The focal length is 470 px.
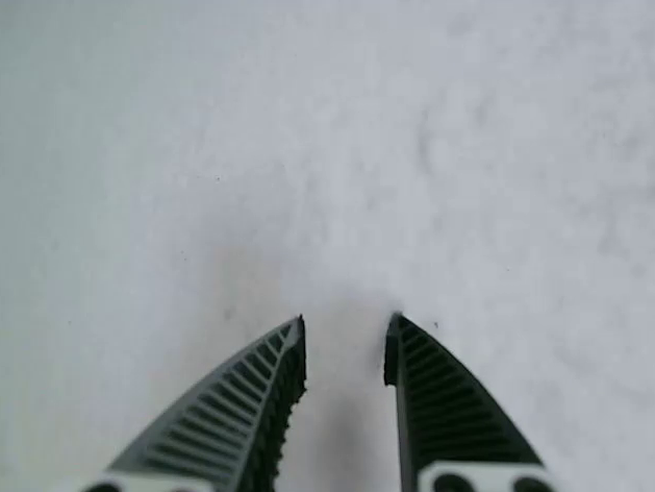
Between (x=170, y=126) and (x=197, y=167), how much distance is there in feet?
0.082

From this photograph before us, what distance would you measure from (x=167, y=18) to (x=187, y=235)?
105mm

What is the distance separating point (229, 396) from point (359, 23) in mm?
146

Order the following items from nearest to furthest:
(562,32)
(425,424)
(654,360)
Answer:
(425,424), (654,360), (562,32)

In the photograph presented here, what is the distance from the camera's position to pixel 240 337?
0.167 metres

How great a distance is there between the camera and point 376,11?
0.591 ft

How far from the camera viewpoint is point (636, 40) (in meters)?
0.148

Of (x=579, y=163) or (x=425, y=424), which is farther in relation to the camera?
(x=579, y=163)

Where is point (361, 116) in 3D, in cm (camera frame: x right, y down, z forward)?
(1.2, -4.7, 17.1)

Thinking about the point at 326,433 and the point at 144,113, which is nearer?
the point at 326,433

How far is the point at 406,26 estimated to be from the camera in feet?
0.573

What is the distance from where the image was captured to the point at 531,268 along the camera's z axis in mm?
142

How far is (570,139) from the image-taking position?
0.485ft

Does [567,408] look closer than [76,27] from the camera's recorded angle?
Yes

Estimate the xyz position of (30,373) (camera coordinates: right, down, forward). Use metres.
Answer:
(-0.123, 0.053, 0.196)

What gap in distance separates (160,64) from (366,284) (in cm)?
13.7

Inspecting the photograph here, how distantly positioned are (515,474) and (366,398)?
75 millimetres

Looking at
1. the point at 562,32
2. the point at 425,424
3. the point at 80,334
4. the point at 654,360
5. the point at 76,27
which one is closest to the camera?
the point at 425,424

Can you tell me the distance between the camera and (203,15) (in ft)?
0.678

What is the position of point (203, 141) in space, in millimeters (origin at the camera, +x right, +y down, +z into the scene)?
(-50, -43, 191)

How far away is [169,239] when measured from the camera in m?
0.186

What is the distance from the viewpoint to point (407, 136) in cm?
16.4

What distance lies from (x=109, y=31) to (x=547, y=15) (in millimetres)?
190
